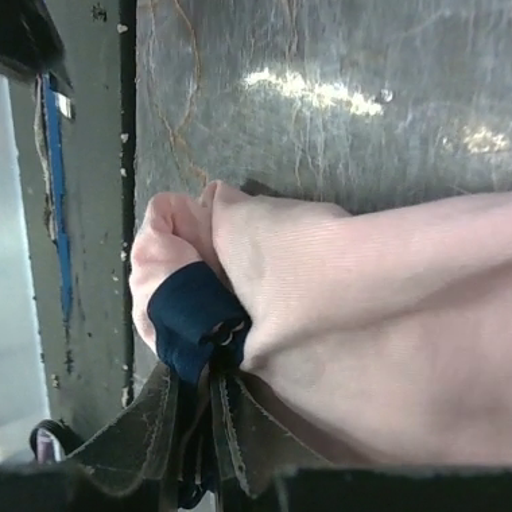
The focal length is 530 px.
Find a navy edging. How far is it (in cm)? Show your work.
Pixel: (194, 315)
Endpoints: (160, 285), (229, 364)
Apparent size = √((229 − 160)² + (364 − 285)²) = 105 px
Real size ≈ 2.4 cm
Distance = focal length × real size ÷ apparent size = 530 × 2.4 ÷ 105 = 12.1 cm
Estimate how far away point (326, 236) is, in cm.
9.1
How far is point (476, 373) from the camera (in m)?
0.08
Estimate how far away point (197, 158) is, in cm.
14.0
